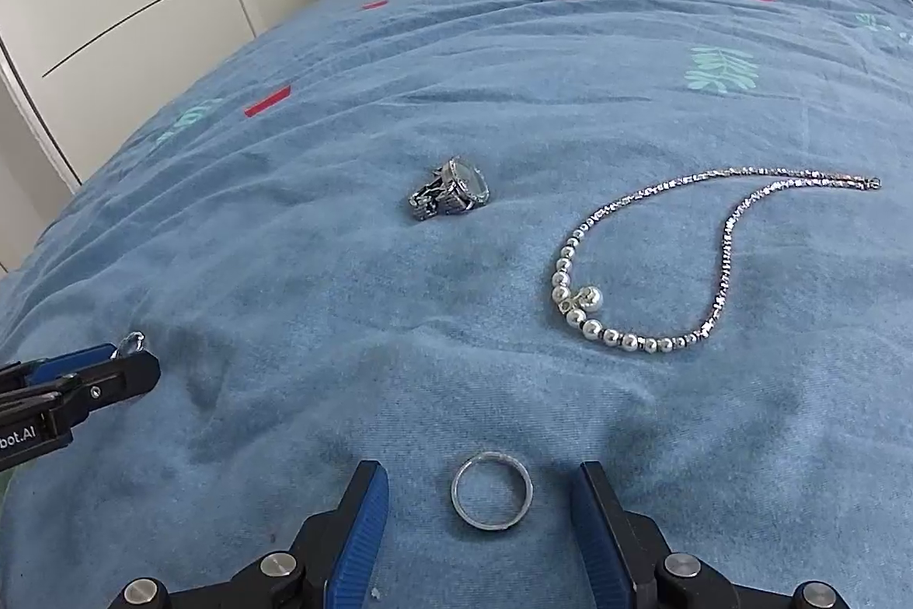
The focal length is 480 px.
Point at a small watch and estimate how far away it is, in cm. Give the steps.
Pixel: (458, 190)
Endpoints: (410, 207), (481, 175)
Size in pixels = √((481 − 410)² + (207 − 175)²) = 78 px
Actual size ≈ 3.3 cm
Depth = focal length × actual size / size in pixels = 480 × 3.3 / 78 = 20.3 cm
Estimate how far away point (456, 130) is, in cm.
22.7
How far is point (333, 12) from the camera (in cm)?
63.3
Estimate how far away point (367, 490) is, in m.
0.102
